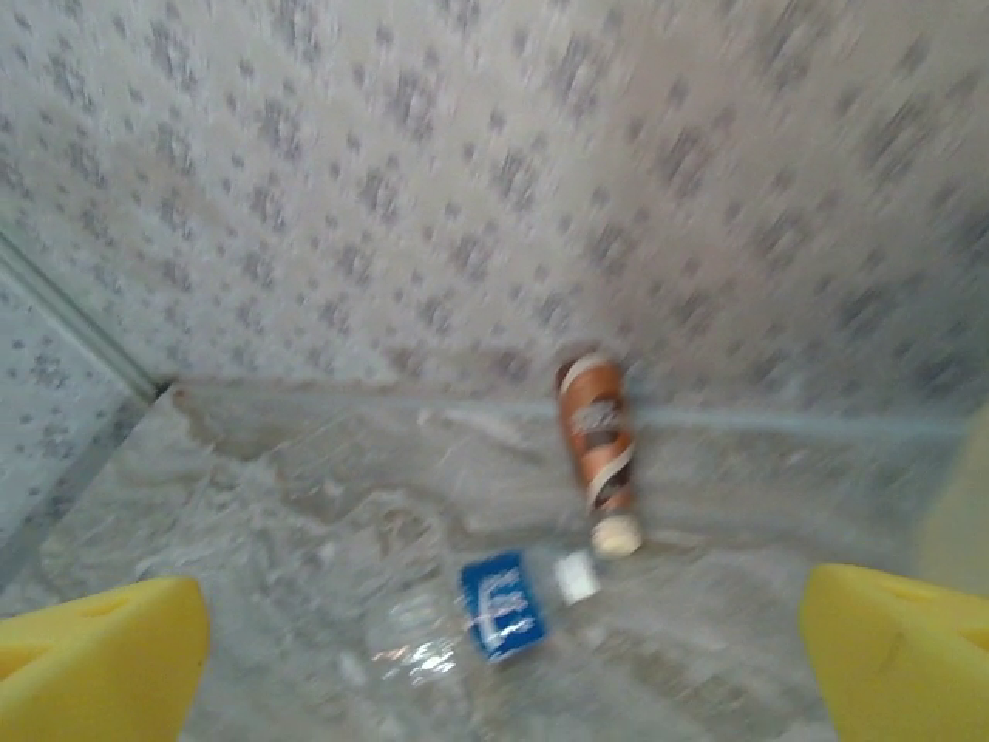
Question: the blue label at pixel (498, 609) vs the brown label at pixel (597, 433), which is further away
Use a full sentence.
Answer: Depth comparison of the blue label at pixel (498, 609) and the brown label at pixel (597, 433): the farther is the brown label.

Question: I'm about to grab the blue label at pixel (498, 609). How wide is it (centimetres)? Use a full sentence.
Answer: The span of the blue label at pixel (498, 609) from edge to edge is 4.6cm.

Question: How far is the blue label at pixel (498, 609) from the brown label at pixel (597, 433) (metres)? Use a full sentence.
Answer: Taking depth into account, the blue label at pixel (498, 609) and the brown label at pixel (597, 433) are 0.156m apart.

